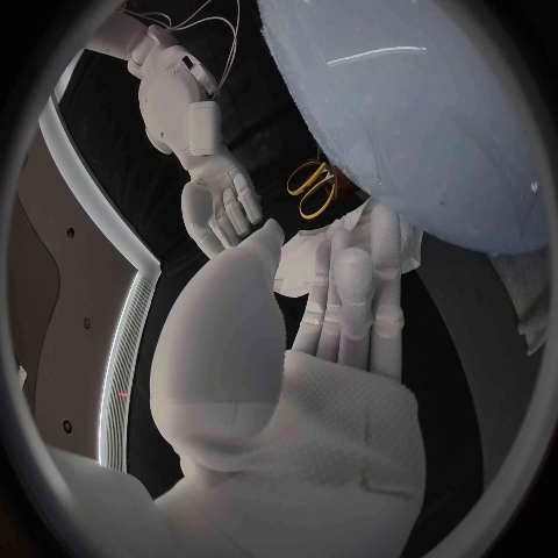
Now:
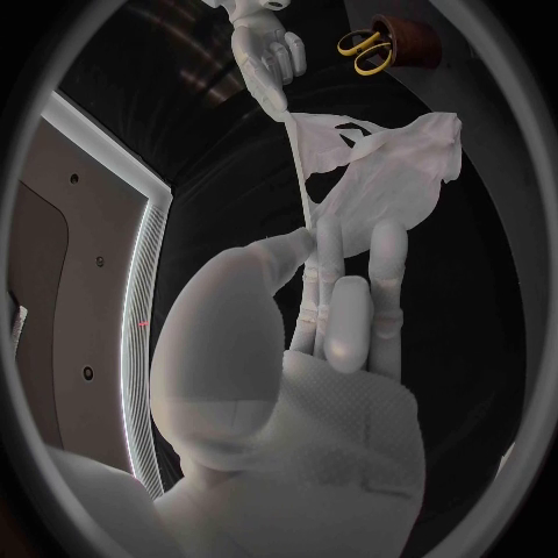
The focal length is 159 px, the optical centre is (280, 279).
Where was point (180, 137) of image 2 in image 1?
[171, 218]
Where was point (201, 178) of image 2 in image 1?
[188, 260]
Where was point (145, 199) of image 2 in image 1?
[135, 270]
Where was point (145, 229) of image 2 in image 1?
[133, 299]
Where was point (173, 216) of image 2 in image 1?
[160, 291]
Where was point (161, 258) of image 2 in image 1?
[145, 331]
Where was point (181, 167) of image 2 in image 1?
[171, 245]
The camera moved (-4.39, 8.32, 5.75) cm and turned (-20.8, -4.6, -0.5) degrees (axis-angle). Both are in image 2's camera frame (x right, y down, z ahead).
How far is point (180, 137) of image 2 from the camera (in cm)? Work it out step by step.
In image 1: (171, 218)
Lens distortion: too large to triangulate
Estimated depth: about 87.0 cm
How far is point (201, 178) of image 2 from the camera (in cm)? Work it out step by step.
In image 1: (188, 260)
Lens distortion: too large to triangulate
Estimated depth: about 104.7 cm
